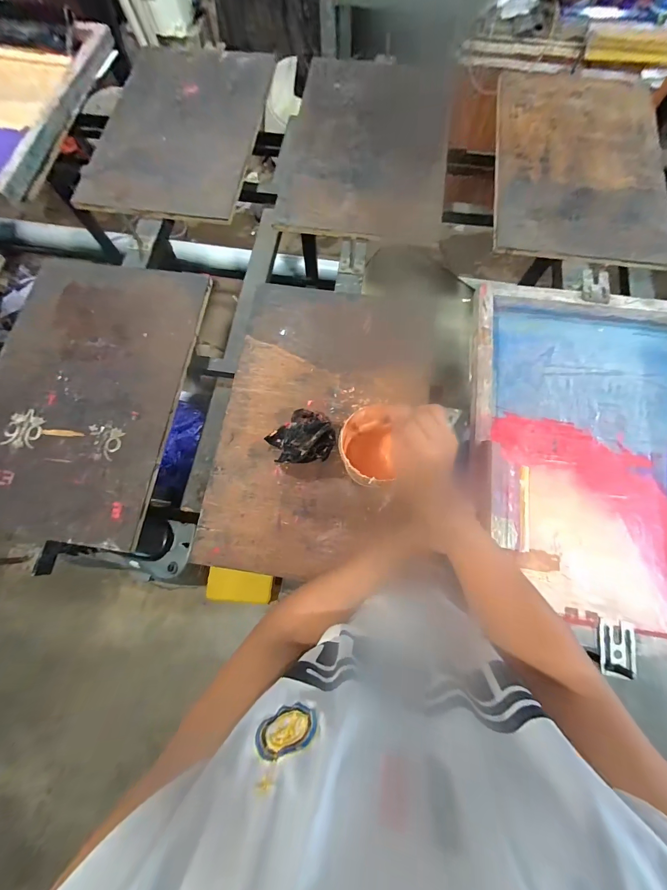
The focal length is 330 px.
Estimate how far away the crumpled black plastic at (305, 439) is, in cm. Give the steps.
Endpoints: (263, 439), (337, 439)
True size ~ 13.7 cm
Size in pixels = 337 - 263 = 74 px
Distance = focal length * true size / size in pixels = 330 * 13.7 / 74 = 61.1 cm
